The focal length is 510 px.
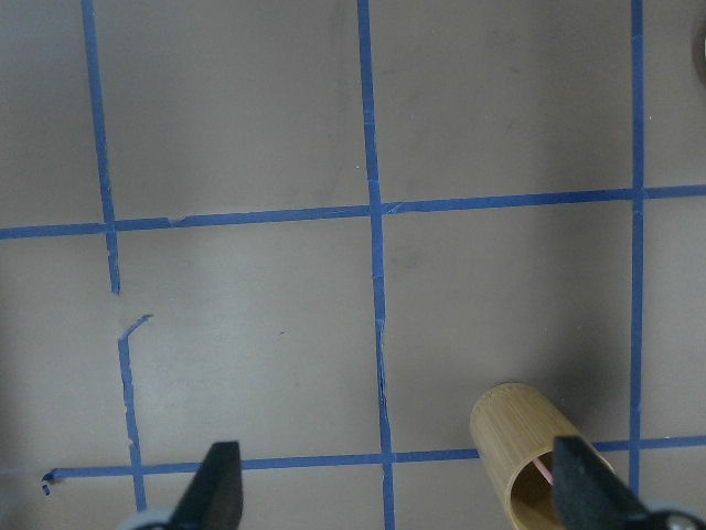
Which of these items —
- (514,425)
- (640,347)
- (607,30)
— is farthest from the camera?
(640,347)

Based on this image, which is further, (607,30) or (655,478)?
(655,478)

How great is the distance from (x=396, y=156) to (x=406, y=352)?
0.599 ft

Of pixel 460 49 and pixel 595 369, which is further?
pixel 595 369

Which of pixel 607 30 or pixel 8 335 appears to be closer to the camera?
pixel 607 30

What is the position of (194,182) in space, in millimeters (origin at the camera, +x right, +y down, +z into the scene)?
(-151, -72, 466)

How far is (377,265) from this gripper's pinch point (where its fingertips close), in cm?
31.8

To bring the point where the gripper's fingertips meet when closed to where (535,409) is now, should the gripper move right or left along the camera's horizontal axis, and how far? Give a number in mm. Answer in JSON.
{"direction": "right", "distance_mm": 137}

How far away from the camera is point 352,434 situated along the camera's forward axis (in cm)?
49.1

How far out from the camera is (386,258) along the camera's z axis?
0.47 m

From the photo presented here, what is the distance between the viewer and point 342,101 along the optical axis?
0.45m

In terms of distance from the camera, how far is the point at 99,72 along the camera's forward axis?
0.46 m

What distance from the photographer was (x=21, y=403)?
0.49 meters

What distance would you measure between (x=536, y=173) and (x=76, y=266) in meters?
0.43

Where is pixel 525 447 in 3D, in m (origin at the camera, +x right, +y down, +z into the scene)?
(0.122, 0.136, 0.373)

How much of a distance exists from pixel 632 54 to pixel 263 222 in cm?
36.0

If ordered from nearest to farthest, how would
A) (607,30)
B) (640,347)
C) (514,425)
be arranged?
(514,425) < (607,30) < (640,347)

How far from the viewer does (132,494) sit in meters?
0.50

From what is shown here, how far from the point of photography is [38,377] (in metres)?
0.49

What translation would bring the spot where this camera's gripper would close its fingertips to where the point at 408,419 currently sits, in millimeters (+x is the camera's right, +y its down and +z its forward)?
(36, 91, 329)

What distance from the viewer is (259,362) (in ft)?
1.59

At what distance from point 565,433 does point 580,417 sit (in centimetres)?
11.8

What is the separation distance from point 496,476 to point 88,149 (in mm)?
450

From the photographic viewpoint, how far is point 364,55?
44.9 cm

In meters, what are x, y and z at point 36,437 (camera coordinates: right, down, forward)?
(-0.317, 0.173, 0.498)

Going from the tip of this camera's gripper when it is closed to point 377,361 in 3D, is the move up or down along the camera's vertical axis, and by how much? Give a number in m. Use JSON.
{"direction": "down", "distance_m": 0.035}

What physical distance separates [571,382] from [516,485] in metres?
0.11
